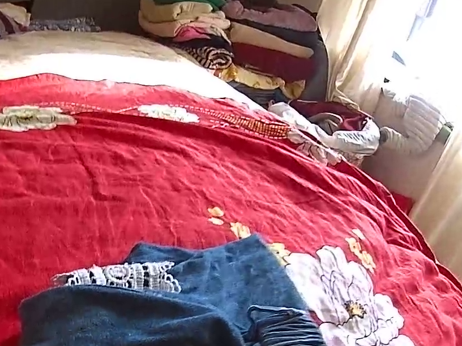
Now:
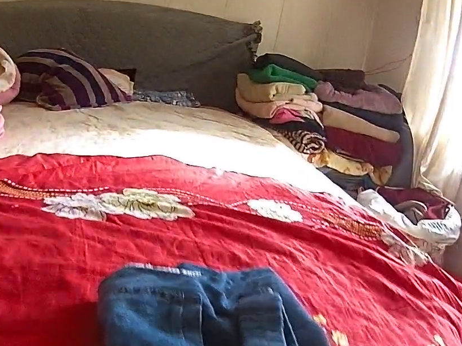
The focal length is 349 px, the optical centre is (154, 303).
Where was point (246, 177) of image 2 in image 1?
[139, 86]
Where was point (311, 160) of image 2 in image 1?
[217, 75]
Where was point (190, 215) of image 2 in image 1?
[71, 122]
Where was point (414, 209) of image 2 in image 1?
[328, 121]
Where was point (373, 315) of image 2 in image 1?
[280, 207]
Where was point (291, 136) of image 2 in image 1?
[196, 53]
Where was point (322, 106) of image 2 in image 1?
[230, 23]
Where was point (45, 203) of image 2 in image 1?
out of view
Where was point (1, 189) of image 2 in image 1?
out of view
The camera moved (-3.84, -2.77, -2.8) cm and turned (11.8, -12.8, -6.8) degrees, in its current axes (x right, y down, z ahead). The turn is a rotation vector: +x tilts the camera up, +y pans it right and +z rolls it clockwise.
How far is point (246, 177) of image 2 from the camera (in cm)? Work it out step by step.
Match in image 1: (139, 86)
Lens distortion: too large to triangulate
Estimated depth ≈ 68.6 cm
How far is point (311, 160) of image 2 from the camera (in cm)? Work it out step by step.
Match in image 1: (217, 75)
Lens distortion: too large to triangulate
Estimated depth ≈ 147.5 cm
